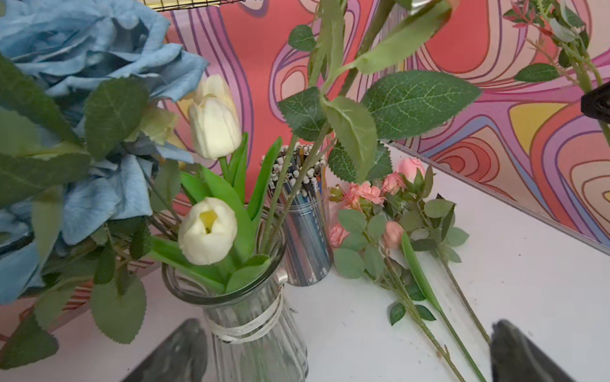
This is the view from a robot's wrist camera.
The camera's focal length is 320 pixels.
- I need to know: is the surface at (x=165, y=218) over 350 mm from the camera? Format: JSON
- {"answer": false}
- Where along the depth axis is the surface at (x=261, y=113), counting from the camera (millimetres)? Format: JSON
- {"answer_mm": 605}
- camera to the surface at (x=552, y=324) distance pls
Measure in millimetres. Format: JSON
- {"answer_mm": 409}
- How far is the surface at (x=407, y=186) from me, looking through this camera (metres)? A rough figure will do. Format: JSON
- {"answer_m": 0.54}
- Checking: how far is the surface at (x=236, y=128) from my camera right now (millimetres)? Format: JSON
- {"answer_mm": 247}
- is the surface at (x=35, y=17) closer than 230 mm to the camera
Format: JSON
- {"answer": true}
